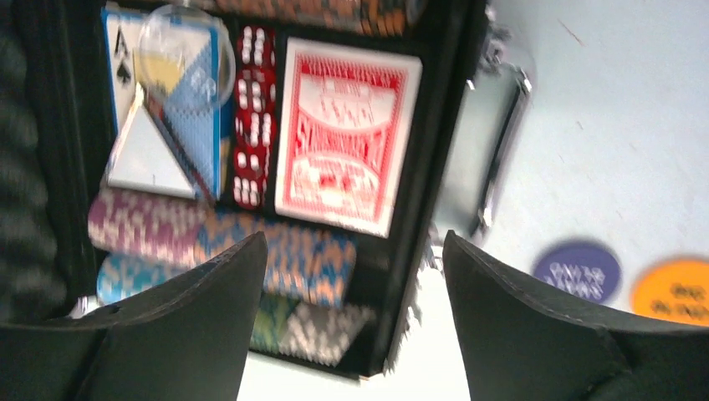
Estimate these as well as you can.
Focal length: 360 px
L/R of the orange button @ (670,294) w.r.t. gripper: Right
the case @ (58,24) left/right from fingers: Left: 14.6 centimetres
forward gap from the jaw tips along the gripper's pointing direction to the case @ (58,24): 9.8 centimetres
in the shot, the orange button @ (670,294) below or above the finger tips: Below
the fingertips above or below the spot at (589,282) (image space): Above
